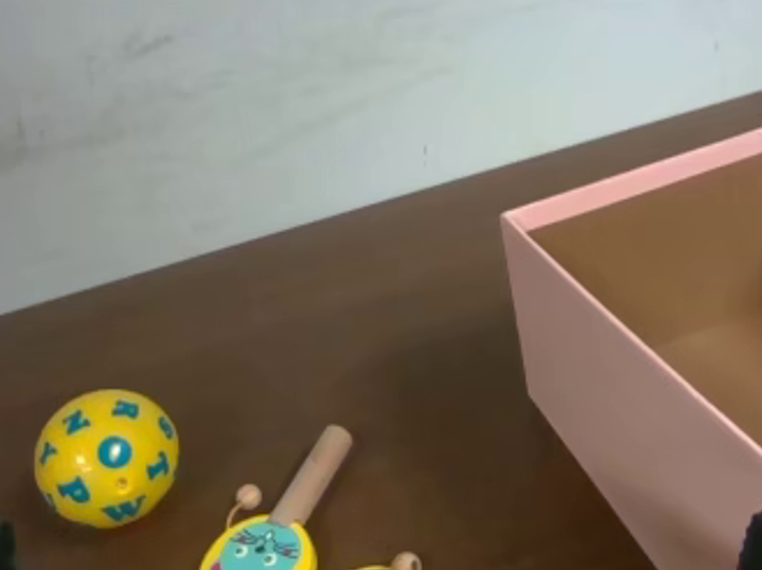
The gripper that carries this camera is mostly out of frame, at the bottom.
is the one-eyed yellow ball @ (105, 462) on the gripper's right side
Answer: nope
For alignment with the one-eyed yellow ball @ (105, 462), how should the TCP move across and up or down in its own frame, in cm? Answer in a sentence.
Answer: The in-plane displacement from the gripper axis to the one-eyed yellow ball @ (105, 462) amounts to 12.3 cm to the left and 13.9 cm down.
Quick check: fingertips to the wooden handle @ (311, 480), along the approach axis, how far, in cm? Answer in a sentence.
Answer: Only counting the approach direction, the wooden handle @ (311, 480) is forward of the fingertip plane by 19.9 cm.
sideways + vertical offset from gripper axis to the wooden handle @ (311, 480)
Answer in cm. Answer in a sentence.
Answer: The in-plane displacement from the gripper axis to the wooden handle @ (311, 480) amounts to 3.5 cm to the left and 15.7 cm down.
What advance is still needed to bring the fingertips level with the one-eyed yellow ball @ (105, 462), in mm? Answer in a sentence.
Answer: The one-eyed yellow ball @ (105, 462) lies ahead of the gripper tips, along the gripper axis, by 190 mm.
